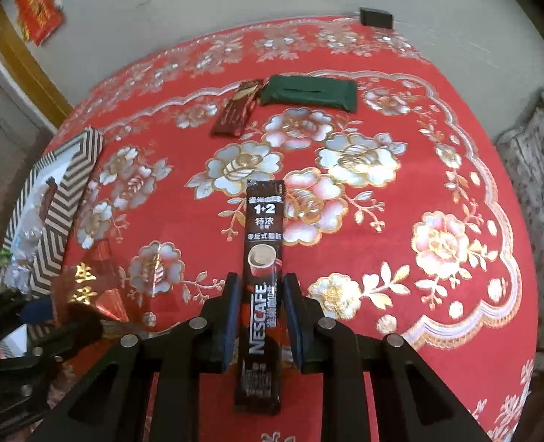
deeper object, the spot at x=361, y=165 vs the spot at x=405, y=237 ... the spot at x=361, y=165
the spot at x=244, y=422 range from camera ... 4 inches
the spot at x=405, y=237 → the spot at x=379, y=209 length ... 1 inch
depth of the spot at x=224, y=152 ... 7 inches
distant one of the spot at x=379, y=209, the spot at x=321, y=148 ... the spot at x=321, y=148
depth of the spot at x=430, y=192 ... 5 inches
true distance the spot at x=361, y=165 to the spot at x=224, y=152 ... 4 inches
